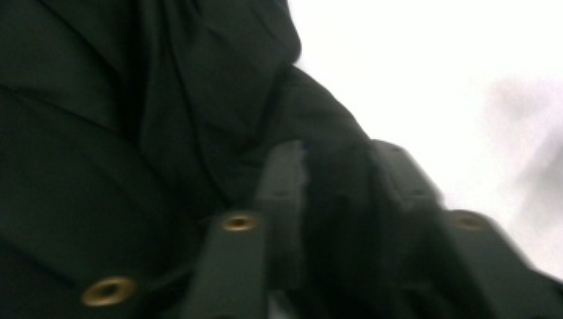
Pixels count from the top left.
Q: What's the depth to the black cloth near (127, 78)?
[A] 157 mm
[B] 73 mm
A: [A] 157 mm
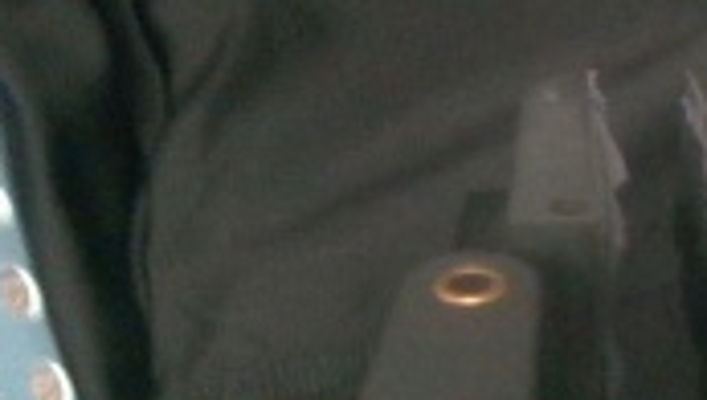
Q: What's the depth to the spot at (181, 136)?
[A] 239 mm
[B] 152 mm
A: [B] 152 mm
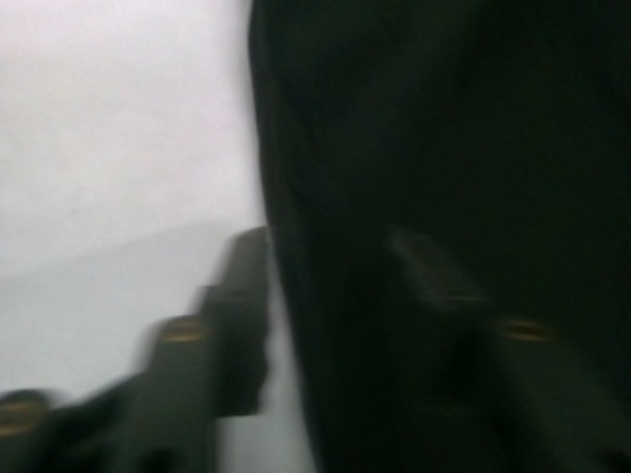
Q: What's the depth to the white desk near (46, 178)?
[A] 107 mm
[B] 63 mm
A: [A] 107 mm
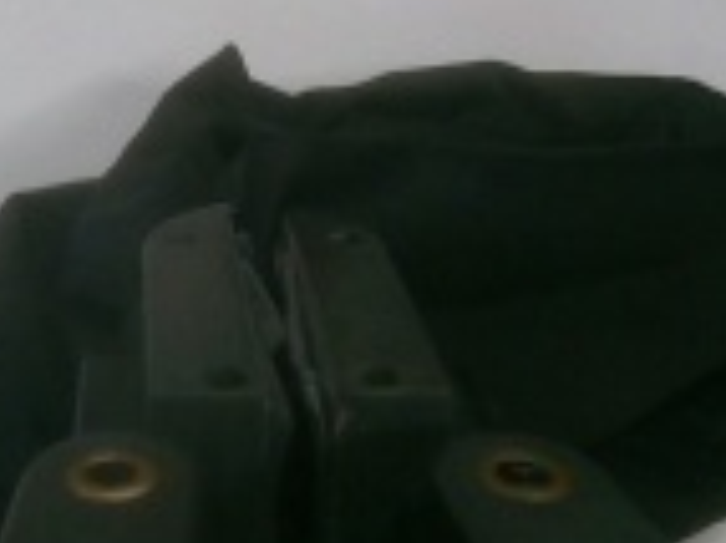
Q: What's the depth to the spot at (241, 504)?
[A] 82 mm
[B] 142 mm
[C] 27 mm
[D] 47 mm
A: [A] 82 mm
